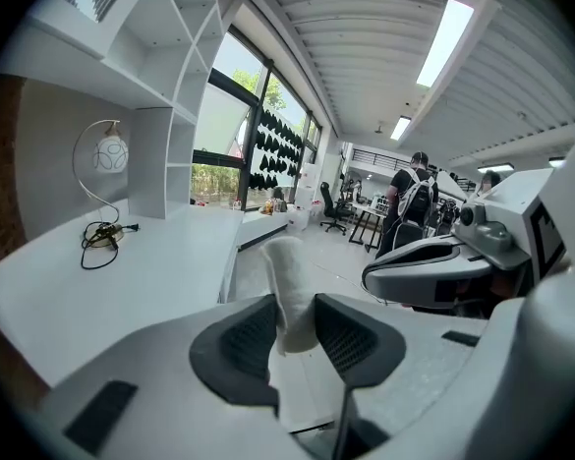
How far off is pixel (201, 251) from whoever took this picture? around 18.0 in
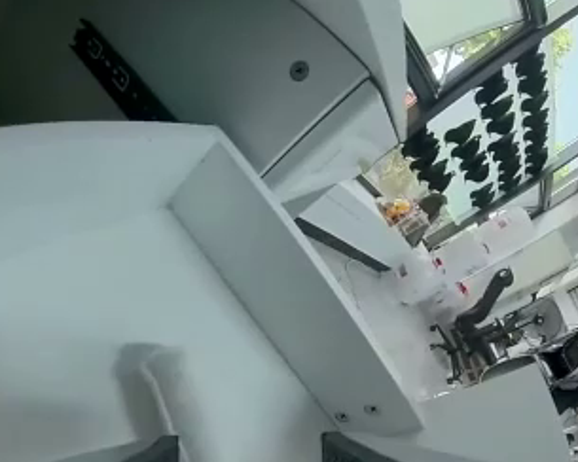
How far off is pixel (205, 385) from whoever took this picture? around 6.6 in
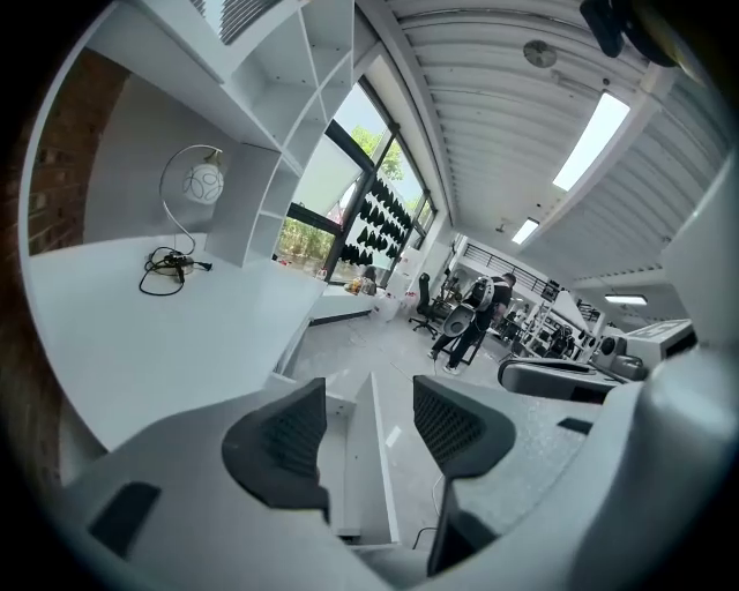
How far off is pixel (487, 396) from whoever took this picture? around 2.1 in
